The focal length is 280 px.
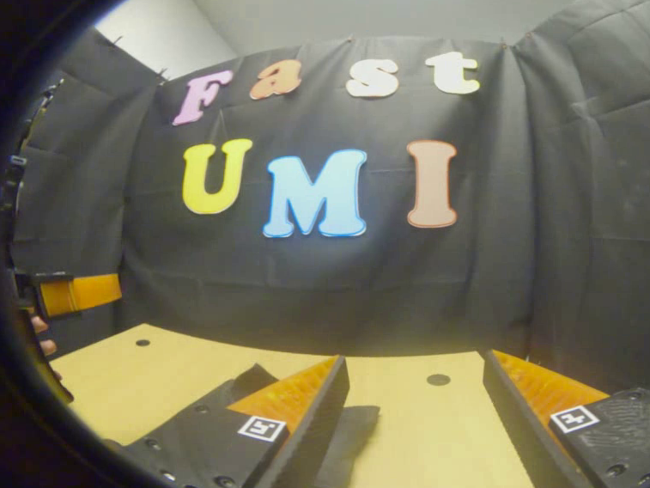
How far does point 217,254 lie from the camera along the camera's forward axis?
102.6 cm

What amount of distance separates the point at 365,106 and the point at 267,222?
562mm

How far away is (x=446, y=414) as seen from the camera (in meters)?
0.42

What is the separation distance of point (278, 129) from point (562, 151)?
94.4 centimetres

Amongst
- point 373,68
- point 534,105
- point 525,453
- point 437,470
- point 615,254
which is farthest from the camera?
point 373,68

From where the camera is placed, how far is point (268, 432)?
0.229ft

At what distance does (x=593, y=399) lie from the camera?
5.2cm

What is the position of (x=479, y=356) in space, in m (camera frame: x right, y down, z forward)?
(0.421, 0.367, 0.655)

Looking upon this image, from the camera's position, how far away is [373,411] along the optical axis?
46.1cm

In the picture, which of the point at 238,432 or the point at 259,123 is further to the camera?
the point at 259,123

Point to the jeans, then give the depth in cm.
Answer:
(346,446), 33.8 cm

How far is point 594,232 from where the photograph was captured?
44.1 cm

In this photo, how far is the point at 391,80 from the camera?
2.789ft

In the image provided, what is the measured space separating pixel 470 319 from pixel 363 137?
0.77 metres

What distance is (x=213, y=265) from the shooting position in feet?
3.38

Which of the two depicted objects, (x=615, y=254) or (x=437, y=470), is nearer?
(x=437, y=470)

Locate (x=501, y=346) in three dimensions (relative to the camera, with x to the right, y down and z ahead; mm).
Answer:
(561, 387, 737)

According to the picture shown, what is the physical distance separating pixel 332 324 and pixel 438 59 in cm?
115.9
